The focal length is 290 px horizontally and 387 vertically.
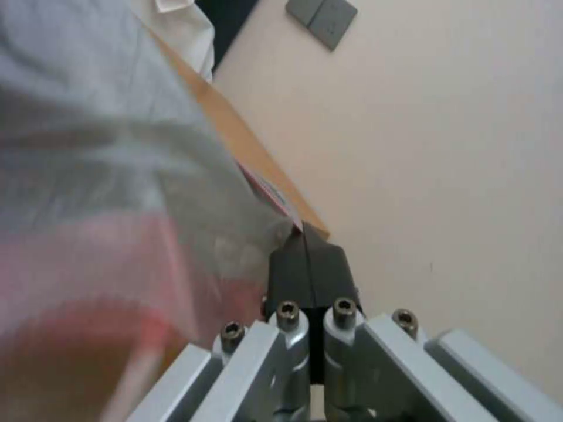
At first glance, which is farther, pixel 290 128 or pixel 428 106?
pixel 290 128

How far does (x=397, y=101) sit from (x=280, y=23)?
1.139 feet

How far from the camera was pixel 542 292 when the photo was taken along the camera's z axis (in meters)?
0.469

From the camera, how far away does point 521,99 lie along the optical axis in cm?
51.0

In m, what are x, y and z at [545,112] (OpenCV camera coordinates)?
(0.463, -0.133, 0.493)

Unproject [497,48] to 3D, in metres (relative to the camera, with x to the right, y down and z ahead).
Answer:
(0.410, -0.235, 0.535)

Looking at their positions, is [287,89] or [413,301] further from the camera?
[287,89]

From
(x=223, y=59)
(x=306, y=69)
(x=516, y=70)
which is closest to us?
(x=516, y=70)

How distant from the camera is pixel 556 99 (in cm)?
48.9

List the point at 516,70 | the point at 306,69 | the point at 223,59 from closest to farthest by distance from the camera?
the point at 516,70, the point at 306,69, the point at 223,59

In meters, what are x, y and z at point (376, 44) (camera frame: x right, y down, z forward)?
(0.212, -0.282, 0.633)

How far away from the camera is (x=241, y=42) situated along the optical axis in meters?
0.789

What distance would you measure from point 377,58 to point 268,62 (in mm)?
275

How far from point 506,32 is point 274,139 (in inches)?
19.39

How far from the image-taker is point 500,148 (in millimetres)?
515

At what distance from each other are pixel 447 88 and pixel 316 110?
272mm

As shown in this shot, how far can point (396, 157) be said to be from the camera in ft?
1.936

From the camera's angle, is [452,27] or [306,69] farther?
[306,69]

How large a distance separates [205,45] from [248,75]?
0.123m

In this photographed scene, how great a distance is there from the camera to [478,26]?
55.2 centimetres

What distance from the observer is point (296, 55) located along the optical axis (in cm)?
71.5

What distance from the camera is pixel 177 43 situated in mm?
675

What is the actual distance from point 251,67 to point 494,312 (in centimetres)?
67.8
